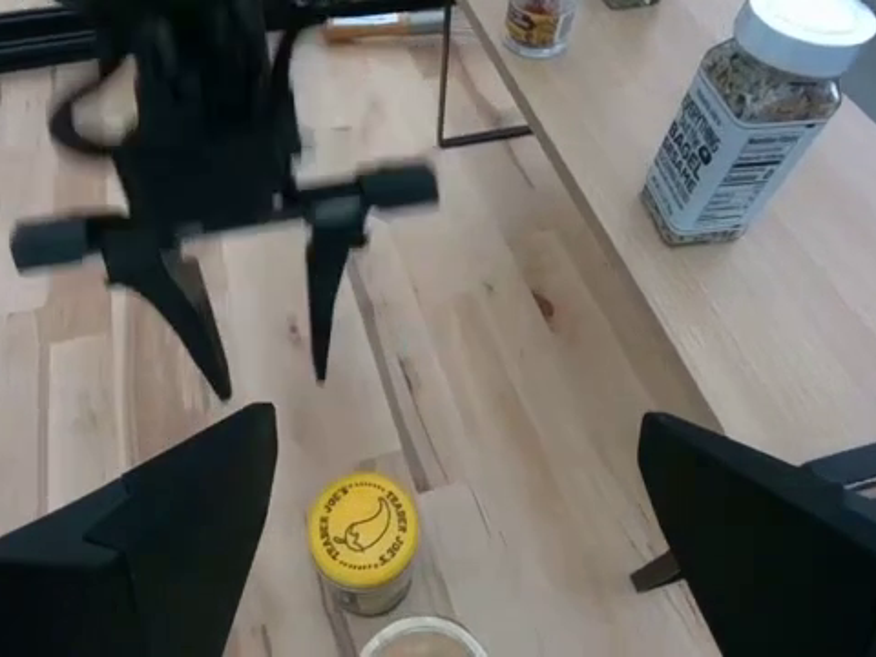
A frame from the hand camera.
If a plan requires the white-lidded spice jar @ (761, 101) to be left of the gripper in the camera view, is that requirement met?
No.
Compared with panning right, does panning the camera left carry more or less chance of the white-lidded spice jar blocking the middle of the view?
Less.
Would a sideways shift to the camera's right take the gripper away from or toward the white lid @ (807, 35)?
Toward.
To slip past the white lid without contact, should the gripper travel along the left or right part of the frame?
Left.
